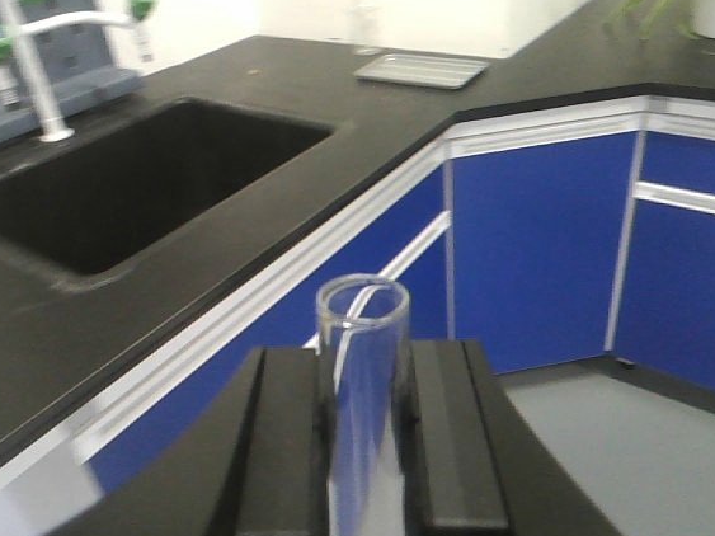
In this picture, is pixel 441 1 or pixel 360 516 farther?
pixel 441 1

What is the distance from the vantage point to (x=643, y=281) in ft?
4.38

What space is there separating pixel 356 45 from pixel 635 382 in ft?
3.40

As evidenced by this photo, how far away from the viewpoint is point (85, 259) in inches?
44.27

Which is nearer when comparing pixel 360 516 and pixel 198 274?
pixel 360 516

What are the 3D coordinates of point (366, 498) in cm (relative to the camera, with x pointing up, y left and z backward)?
(-4.0, -0.2, -11.2)

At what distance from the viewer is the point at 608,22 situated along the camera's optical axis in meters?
1.37

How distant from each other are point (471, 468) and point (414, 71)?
1192 mm

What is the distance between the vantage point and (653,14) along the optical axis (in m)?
1.26

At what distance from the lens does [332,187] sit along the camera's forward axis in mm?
855

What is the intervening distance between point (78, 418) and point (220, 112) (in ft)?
2.35

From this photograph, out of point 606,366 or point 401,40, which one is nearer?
point 401,40

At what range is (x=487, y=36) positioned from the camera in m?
1.23

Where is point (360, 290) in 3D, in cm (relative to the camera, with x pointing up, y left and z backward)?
(-0.4, 0.0, -11.1)

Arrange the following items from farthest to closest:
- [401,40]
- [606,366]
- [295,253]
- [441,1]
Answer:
[606,366]
[401,40]
[441,1]
[295,253]

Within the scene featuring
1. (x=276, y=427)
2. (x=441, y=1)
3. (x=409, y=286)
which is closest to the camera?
(x=276, y=427)

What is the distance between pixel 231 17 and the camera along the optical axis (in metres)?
1.50

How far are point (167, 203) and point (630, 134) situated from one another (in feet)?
2.94

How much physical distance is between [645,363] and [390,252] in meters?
0.79

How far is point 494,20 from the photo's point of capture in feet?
3.95

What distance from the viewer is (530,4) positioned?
1251 millimetres

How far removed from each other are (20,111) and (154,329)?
2.240ft

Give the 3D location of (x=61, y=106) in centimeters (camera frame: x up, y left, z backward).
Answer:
(29.2, 53.3, -111.6)
